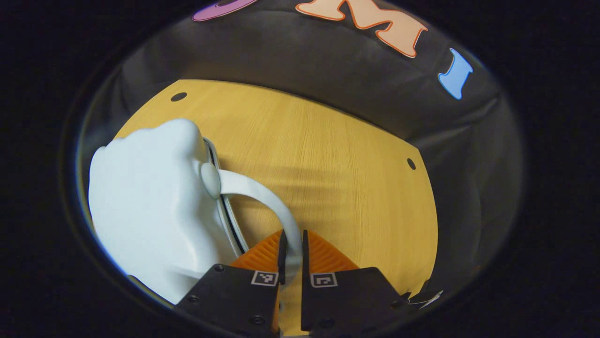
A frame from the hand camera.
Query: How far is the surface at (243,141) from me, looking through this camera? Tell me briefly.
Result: The camera is separated from the surface at (243,141) by 12.6 in.
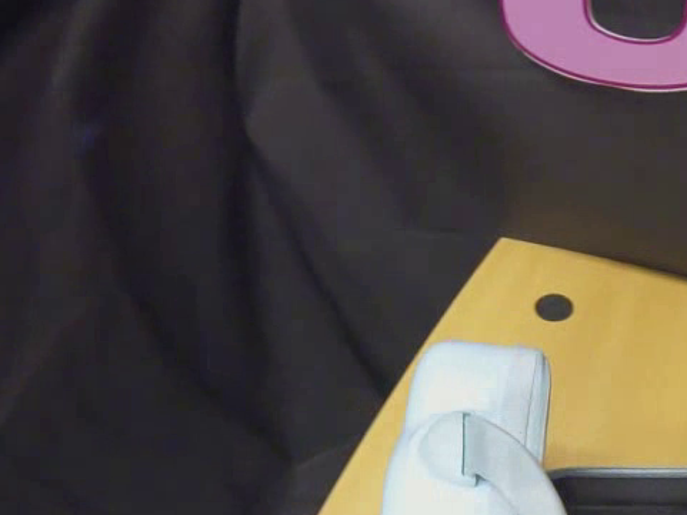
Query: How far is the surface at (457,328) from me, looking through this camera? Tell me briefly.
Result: The camera is separated from the surface at (457,328) by 22.3 in.
